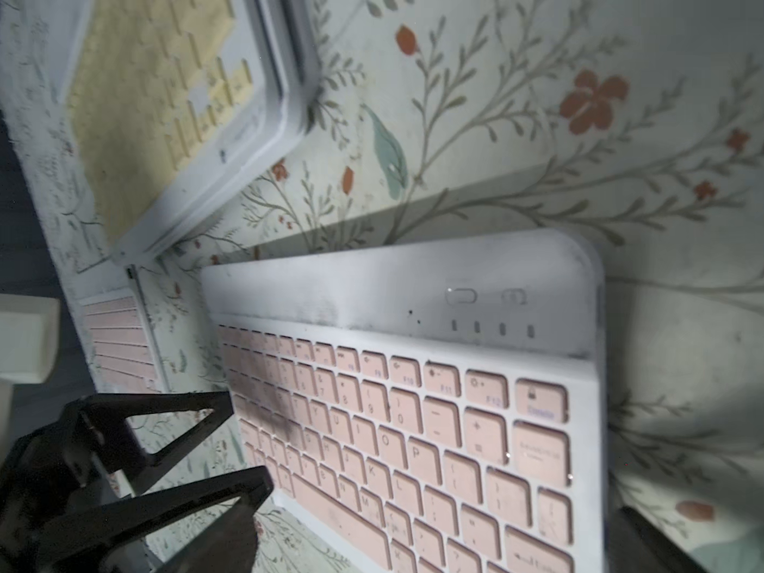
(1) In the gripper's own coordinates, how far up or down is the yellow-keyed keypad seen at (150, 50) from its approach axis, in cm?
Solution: up: 11.7 cm
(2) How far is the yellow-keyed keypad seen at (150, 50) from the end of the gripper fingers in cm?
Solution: 22.6 cm
